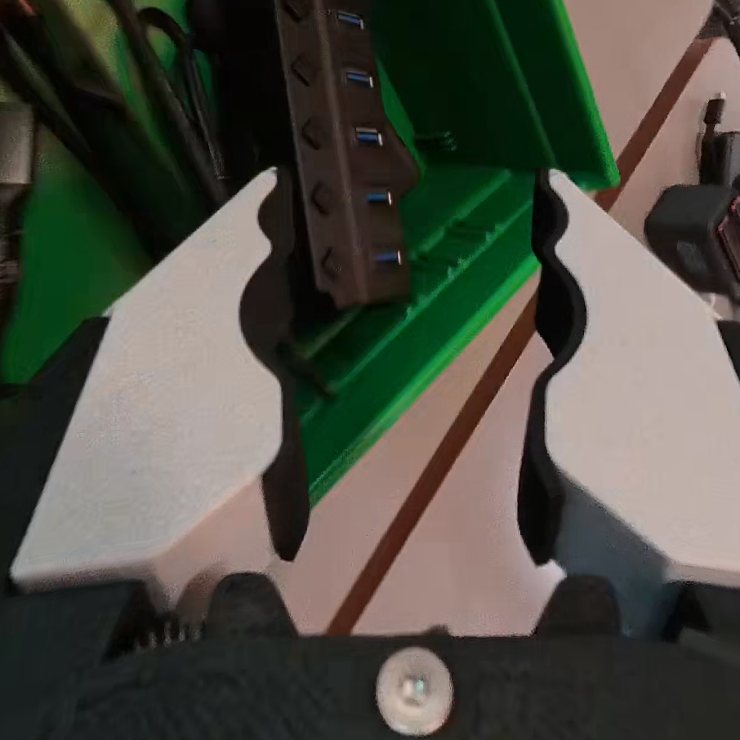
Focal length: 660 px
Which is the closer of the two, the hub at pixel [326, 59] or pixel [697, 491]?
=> pixel [697, 491]
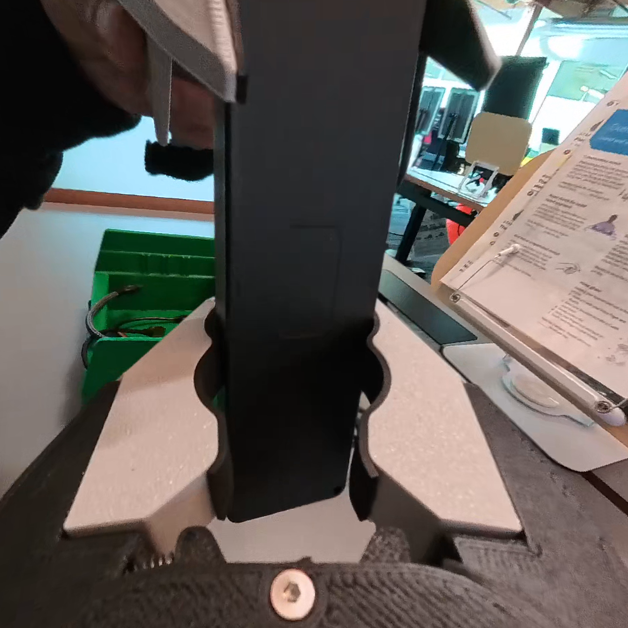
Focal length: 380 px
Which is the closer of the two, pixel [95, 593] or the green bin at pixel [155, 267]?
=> pixel [95, 593]
